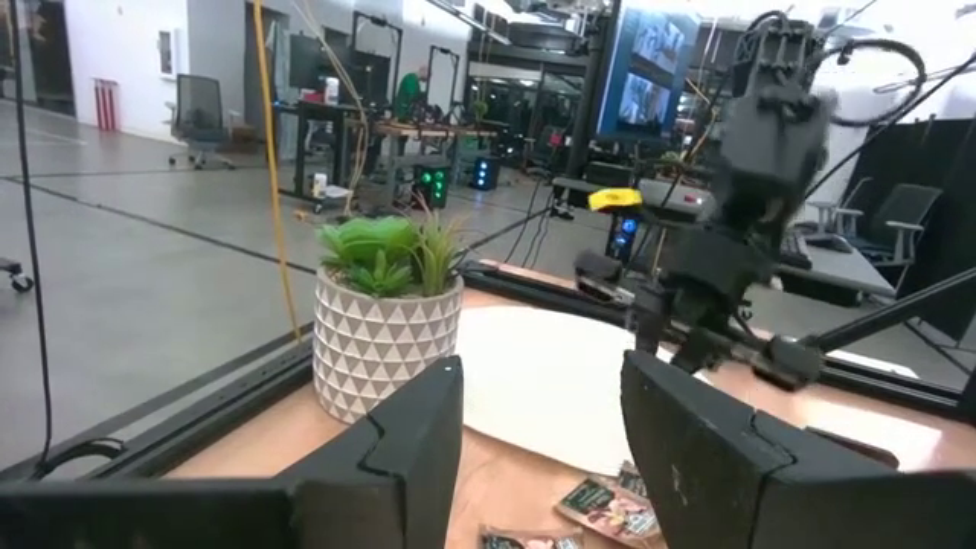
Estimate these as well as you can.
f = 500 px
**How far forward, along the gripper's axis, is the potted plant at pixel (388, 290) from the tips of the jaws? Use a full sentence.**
For the fingertips to be even with the potted plant at pixel (388, 290), the arm must advance 27.9 centimeters.

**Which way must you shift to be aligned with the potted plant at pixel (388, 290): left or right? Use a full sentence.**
The lateral correction needed for the potted plant at pixel (388, 290) is to the left.

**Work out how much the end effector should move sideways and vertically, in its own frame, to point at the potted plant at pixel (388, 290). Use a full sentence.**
The gripper should go 9.6 centimeters to the left and 8.9 centimeters down.

